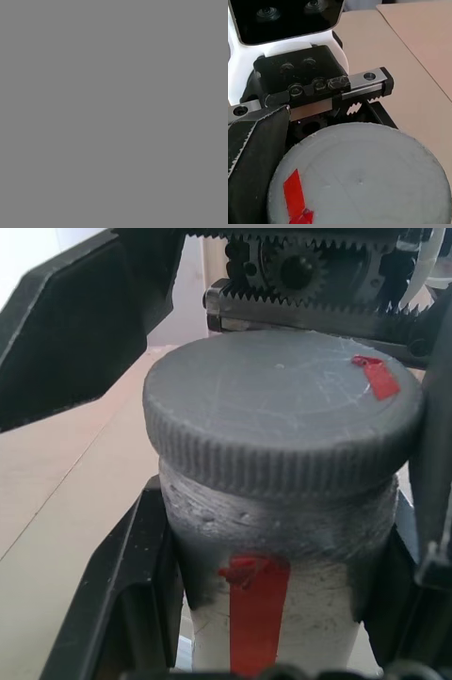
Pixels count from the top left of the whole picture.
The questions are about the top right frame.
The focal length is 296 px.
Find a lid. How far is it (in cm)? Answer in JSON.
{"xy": [362, 191], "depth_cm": 7.1}
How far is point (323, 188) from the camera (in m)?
0.07
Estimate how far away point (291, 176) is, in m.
0.07
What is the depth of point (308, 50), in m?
0.14
